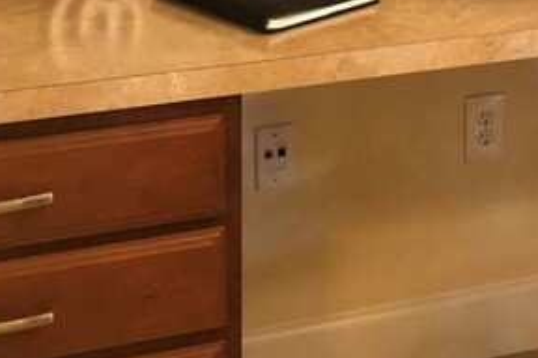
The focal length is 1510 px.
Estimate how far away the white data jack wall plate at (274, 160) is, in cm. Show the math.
Opposite edges: (272, 123), (272, 187)
True size ~ 10.8 cm
Size in pixels = 187 - 123 = 64 px
Depth = focal length * true size / size in pixels = 1510 * 10.8 / 64 = 254.8 cm
